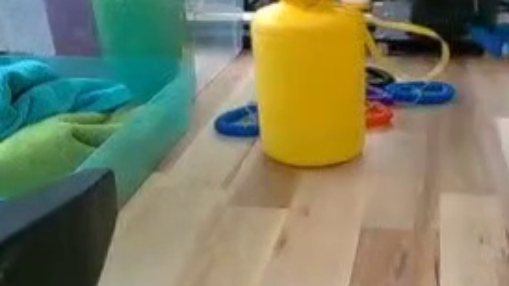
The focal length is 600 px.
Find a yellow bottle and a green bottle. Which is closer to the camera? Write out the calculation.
Yellow bottle: pixel (307, 32), depth ~ 44.7 cm
Green bottle: pixel (138, 2), depth ~ 57.2 cm
Comparison: 44.7 < 57.2
Closer to the camera: yellow bottle
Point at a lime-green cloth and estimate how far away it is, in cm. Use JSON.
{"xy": [6, 168], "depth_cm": 39.8}
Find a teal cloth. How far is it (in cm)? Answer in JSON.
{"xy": [2, 97], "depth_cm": 44.9}
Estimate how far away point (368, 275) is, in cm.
37.5
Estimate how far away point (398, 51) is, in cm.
76.8
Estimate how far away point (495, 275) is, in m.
0.368
